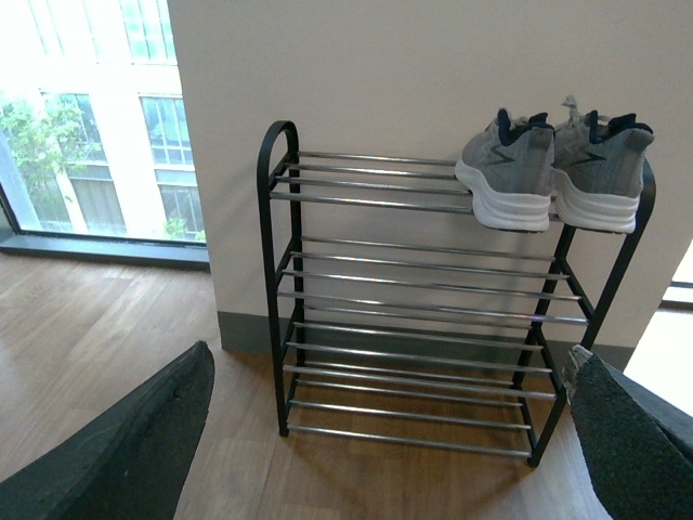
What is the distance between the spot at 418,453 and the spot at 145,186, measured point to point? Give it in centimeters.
110.8 cm
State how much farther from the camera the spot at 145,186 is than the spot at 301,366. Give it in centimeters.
45.1 cm
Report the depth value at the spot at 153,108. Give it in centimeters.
121.2 cm
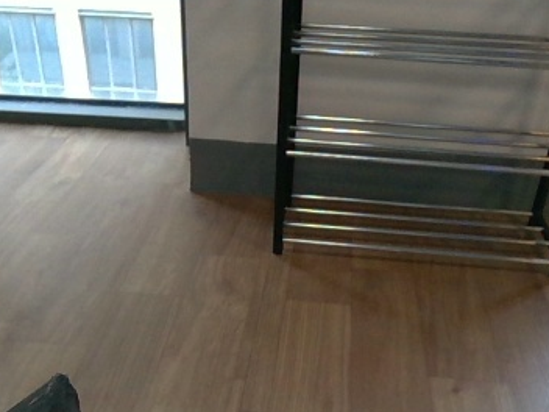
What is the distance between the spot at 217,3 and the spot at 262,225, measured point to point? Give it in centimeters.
40.4 cm
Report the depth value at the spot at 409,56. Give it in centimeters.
101.2 cm
